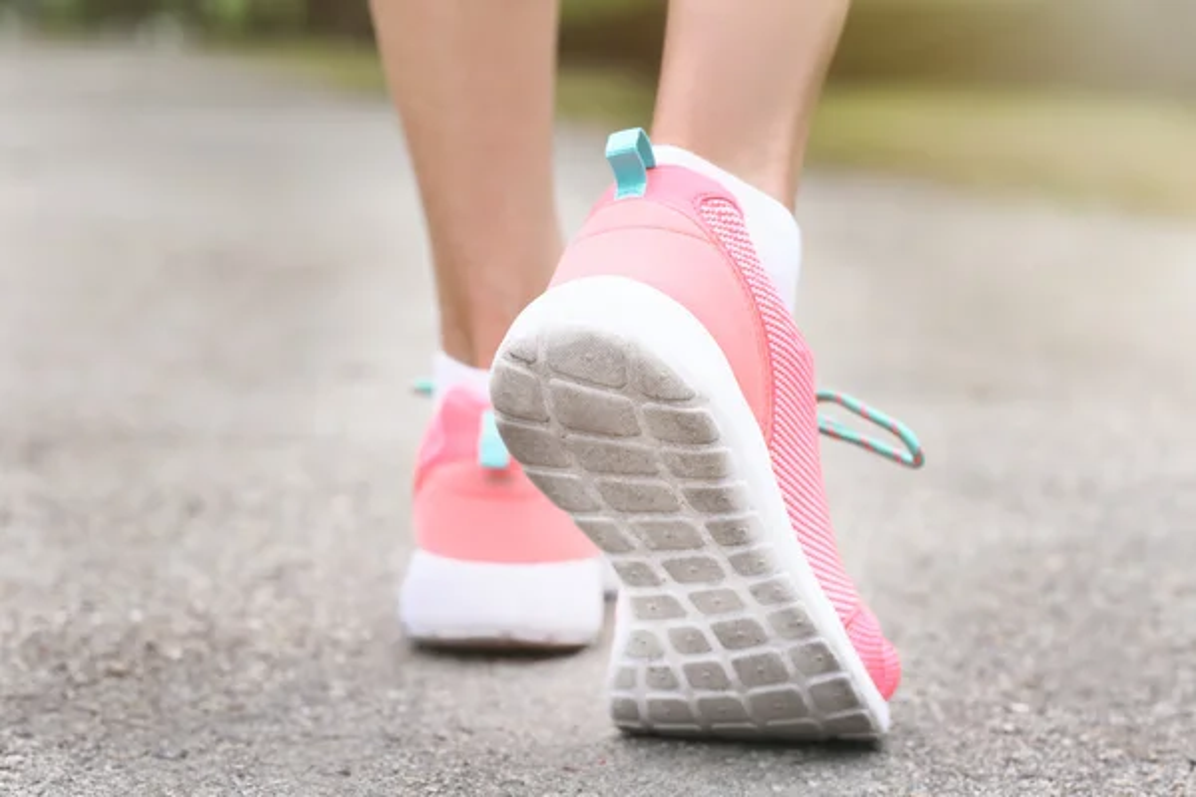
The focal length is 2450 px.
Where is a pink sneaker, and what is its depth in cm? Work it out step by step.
Pixel: (694, 467)
Edges: (610, 144), (784, 736)
Span in the image = √((784 − 610)² + (736 − 144)²) = 617 px
True span ≈ 20.8 cm
Depth = focal length × true span / span in the image = 2450 × 20.8 / 617 = 82.6 cm
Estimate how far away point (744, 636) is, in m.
0.835
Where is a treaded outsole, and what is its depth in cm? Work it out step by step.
Pixel: (670, 542)
Edges: (539, 331), (794, 738)
Span in the image = √((794 − 539)² + (738 − 331)²) = 480 px
True span ≈ 16.1 cm
Depth = focal length × true span / span in the image = 2450 × 16.1 / 480 = 82.2 cm
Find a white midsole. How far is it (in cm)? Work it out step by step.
Pixel: (724, 401)
Edges: (597, 277), (888, 724)
Span in the image = √((888 − 597)² + (724 − 277)²) = 533 px
True span ≈ 17.3 cm
Depth = focal length × true span / span in the image = 2450 × 17.3 / 533 = 79.5 cm
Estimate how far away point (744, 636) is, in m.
0.835
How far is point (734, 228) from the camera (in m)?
0.858
